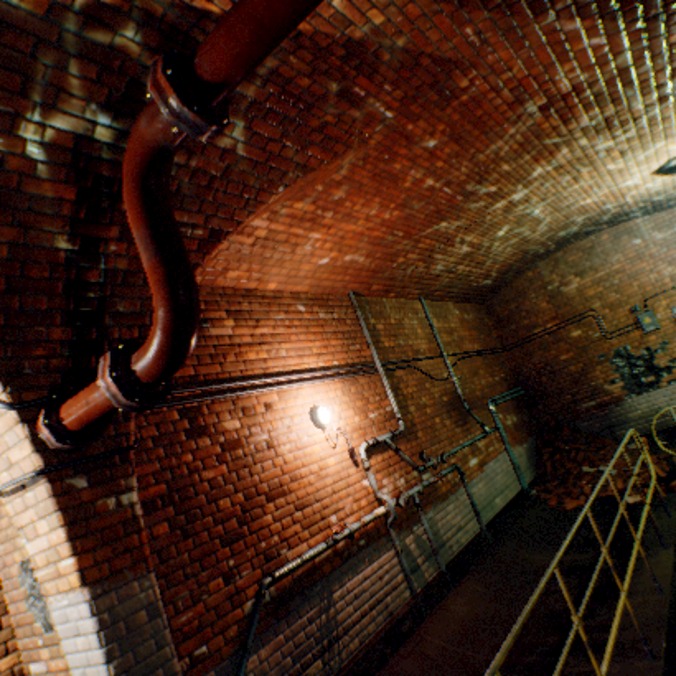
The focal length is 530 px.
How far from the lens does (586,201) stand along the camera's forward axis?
8274 mm

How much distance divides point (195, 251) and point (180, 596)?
249 centimetres

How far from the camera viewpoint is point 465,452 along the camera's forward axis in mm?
8227

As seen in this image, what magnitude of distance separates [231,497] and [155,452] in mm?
776

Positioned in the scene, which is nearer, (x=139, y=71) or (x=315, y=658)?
(x=139, y=71)

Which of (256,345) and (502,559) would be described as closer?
(256,345)

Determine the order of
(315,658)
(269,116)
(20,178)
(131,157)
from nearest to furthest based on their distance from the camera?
(131,157)
(20,178)
(269,116)
(315,658)

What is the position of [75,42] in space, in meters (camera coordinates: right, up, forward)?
(-1.23, 1.38, 2.59)

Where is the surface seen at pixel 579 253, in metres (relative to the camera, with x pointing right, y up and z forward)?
(4.96, 1.71, 10.89)

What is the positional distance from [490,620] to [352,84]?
5310 millimetres

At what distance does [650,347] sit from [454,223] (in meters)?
5.75

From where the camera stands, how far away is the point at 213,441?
4507mm

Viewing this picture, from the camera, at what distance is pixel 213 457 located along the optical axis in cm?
443

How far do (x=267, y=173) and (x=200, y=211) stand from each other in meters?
0.61

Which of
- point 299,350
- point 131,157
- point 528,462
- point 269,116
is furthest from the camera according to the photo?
point 528,462

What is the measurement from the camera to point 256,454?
4.82 meters

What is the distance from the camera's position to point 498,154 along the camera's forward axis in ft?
18.3

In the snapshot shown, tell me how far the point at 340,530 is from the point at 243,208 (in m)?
3.25

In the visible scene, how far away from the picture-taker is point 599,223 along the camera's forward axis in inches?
393

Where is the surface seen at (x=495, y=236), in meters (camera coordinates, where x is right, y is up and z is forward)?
(2.48, 1.57, 8.38)

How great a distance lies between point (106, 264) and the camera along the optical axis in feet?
11.1

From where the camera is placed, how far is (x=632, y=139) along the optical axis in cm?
604

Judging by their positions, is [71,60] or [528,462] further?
[528,462]
